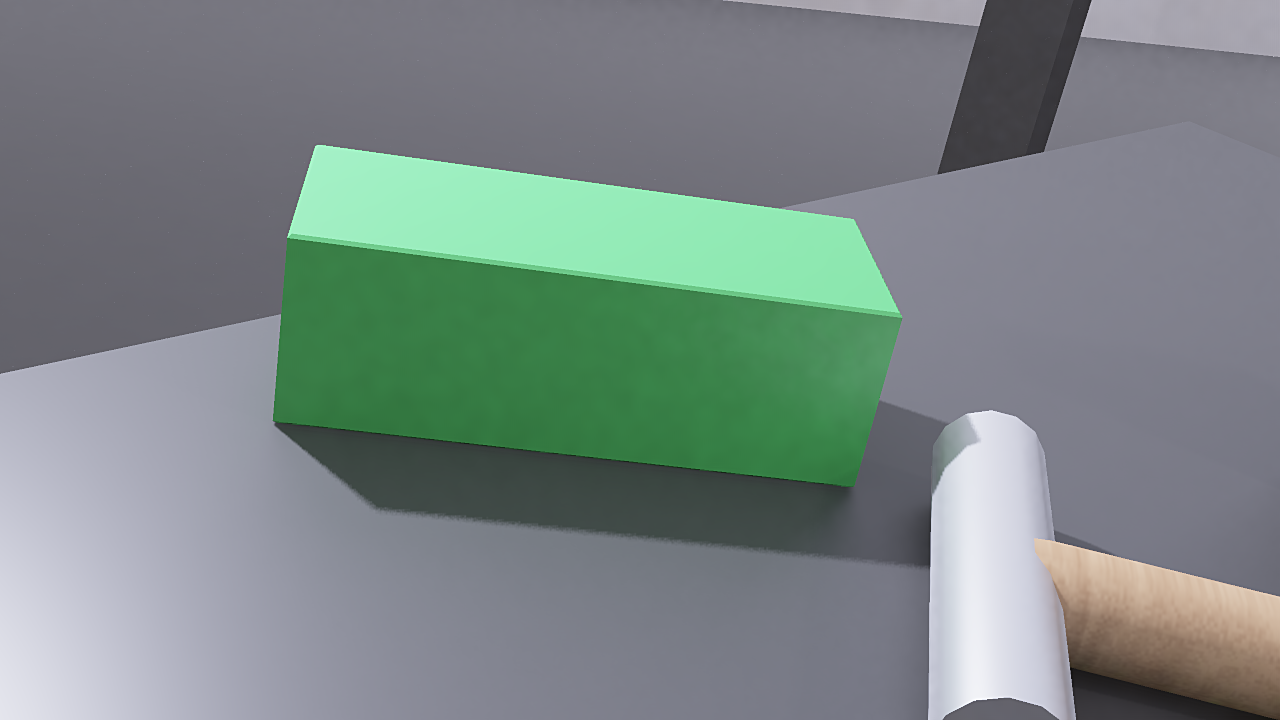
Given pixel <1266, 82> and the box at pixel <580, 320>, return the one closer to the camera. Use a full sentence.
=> In the comparison between pixel <1266, 82> and the box at pixel <580, 320>, the closer to the camera is the box at pixel <580, 320>.
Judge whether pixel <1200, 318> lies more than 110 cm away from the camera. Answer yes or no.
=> no
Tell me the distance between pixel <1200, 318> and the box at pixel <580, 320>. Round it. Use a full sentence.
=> A string stretched from pixel <1200, 318> to the box at pixel <580, 320> would measure 26 cm.
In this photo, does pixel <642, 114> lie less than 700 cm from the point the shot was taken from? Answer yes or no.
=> yes
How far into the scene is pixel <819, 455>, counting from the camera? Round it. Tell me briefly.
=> In camera coordinates, pixel <819, 455> has a depth of 38 cm.
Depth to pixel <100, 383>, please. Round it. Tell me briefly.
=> Pixel <100, 383> appears at a camera distance of 36 cm.
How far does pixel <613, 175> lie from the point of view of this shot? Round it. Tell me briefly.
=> Pixel <613, 175> has a depth from the camera of 257 cm.
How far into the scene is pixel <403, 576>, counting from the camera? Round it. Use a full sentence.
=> By my estimate, pixel <403, 576> is 32 cm from the camera.
